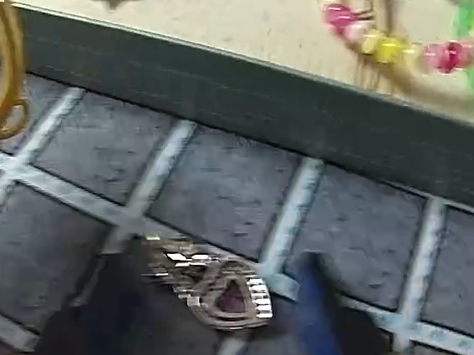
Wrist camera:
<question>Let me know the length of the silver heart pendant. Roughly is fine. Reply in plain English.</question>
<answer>Taking its longest dimension, the silver heart pendant measures about 3 centimeters.</answer>
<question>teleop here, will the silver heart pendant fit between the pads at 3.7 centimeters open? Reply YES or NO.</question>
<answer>YES.</answer>
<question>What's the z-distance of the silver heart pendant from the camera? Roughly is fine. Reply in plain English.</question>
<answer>The range from the camera to the silver heart pendant is 12 centimeters.</answer>
